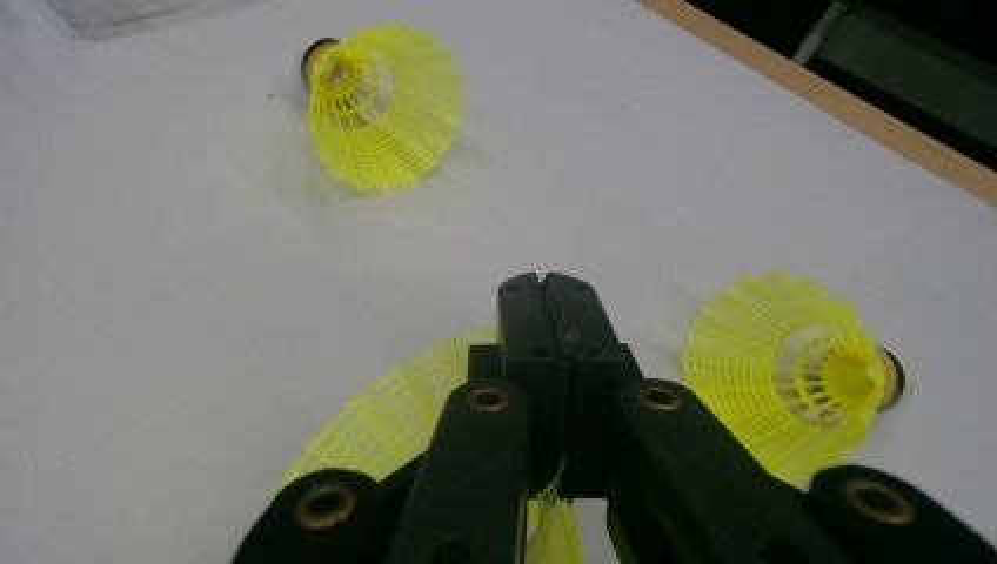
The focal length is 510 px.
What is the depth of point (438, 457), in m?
0.062
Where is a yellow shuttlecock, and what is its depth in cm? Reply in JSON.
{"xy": [382, 78], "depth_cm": 22.5}
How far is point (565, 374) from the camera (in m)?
0.082
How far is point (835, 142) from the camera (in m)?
0.315
